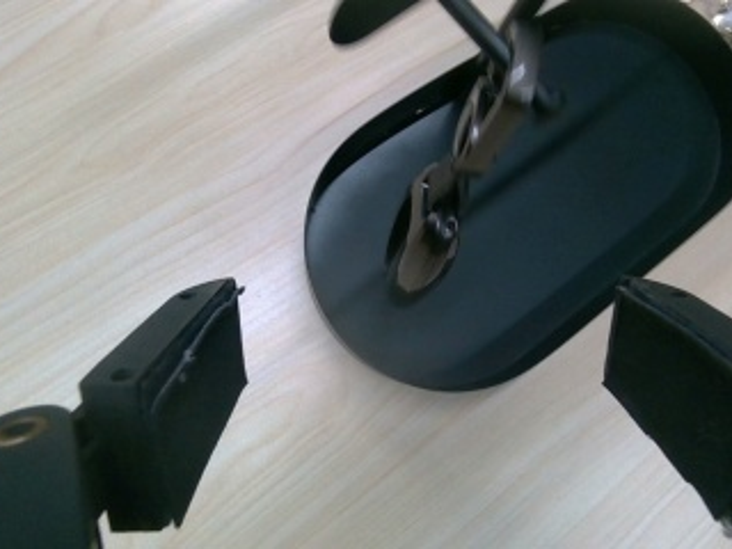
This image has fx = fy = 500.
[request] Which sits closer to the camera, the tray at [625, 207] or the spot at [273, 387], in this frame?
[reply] The spot at [273, 387] is closer.
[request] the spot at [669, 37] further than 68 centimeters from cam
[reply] No
